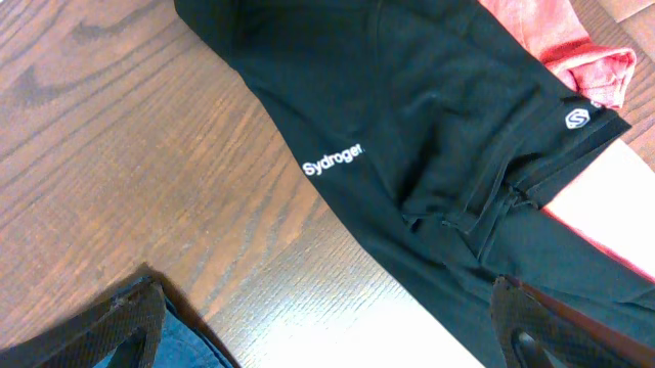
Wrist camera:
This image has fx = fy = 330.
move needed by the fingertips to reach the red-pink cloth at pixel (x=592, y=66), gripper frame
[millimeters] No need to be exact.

right: 234; up: 44; forward: 236

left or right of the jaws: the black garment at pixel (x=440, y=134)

right

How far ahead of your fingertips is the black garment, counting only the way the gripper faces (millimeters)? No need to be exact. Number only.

214

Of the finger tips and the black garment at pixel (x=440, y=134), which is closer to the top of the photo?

the black garment at pixel (x=440, y=134)

